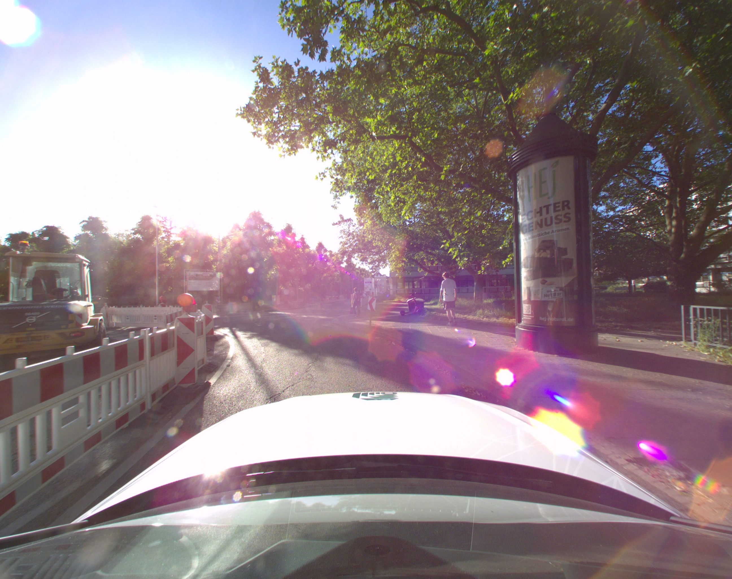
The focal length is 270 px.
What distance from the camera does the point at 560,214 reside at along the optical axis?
5598mm

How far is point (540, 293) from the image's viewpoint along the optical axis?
5792 millimetres

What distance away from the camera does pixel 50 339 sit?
5.87 metres

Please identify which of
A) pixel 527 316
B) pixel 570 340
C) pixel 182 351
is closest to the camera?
pixel 182 351

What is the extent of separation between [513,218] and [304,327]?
8.75 m

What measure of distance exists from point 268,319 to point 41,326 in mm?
10314

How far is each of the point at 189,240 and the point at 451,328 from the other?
88.3 ft

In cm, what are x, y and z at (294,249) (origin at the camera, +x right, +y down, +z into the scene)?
(-952, -469, 3399)

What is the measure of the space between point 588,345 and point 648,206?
22985 millimetres

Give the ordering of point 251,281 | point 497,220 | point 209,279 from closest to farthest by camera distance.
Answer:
point 497,220 < point 209,279 < point 251,281

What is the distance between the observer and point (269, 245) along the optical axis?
1035 inches

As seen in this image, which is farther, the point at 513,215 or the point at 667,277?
the point at 667,277

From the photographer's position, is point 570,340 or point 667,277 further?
point 667,277

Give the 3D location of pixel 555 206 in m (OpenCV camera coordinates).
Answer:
(3.77, -1.64, 5.61)

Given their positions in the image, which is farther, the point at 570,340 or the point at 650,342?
the point at 650,342

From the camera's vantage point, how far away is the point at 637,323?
9.62 m

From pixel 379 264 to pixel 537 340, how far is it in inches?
1107

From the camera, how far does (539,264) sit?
19.0 feet

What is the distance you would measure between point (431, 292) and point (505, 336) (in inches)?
1501

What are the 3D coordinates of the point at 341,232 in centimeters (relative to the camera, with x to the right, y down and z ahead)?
(-295, -539, 2726)

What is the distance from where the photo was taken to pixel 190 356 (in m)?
4.26

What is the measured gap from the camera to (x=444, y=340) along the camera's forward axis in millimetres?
7222

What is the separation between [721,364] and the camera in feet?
14.8
